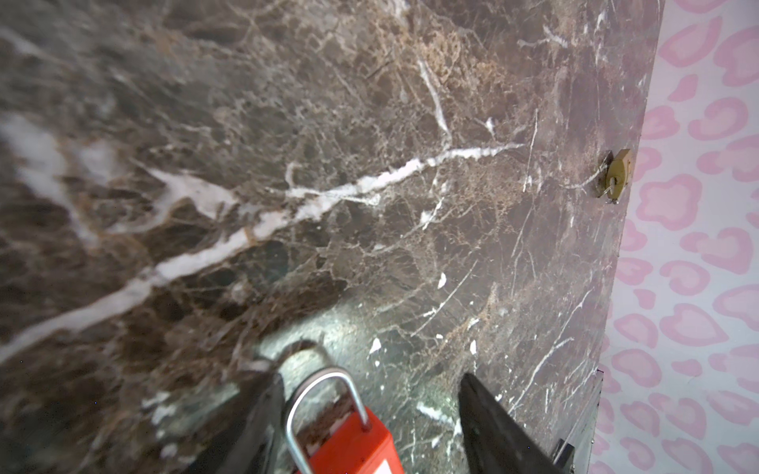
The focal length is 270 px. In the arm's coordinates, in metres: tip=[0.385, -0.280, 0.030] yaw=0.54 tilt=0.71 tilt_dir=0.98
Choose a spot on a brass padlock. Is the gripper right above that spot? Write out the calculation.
Brass padlock: pixel (618, 172)
Going straight down, the gripper lands at: (333, 358)
Error right in the image ≈ 0.399 m
Error up in the image ≈ 0.082 m
Image right, in the arm's axes = (cos(yaw), sin(yaw)) = (cos(0.54), sin(0.54)) = (0.858, 0.514)
Image up, in the arm's axes = (-sin(yaw), cos(yaw)) = (-0.514, 0.858)
Move = error right × image right + error up × image up = 0.399 × (0.858, 0.514) + 0.082 × (-0.514, 0.858) = (0.300, 0.275) m
Goal = tip + move = (0.385, -0.280) + (0.300, 0.275) = (0.685, -0.005) m
Length of the move = √(0.300² + 0.275²) = 0.407 m
Lined up (within 0.02 m)? 0.407 ≥ 0.02, so no
